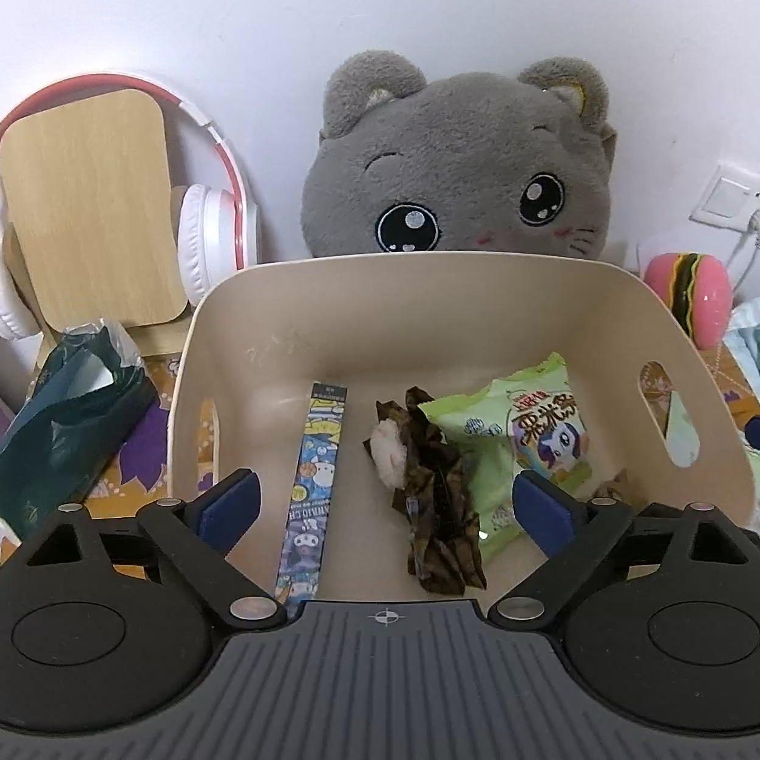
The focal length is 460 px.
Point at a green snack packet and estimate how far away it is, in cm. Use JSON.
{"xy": [535, 432], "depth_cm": 24.8}
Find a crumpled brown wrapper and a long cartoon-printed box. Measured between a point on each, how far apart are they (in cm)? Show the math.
Crumpled brown wrapper: pixel (437, 499), depth ≈ 24.8 cm
Long cartoon-printed box: pixel (313, 481), depth ≈ 26.8 cm
Gap in the image plane ≈ 7.3 cm
Depth gap = 26.8 − 24.8 = 2.0 cm
Straight-line distance = √(gap in the image plane² + depth gap²) = √(7.3² + 2.0²) = 7.6 cm
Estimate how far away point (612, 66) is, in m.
0.280
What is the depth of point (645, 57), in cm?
27.3
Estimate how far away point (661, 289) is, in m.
0.354
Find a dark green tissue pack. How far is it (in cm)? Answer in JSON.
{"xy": [61, 432], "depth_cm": 23.6}
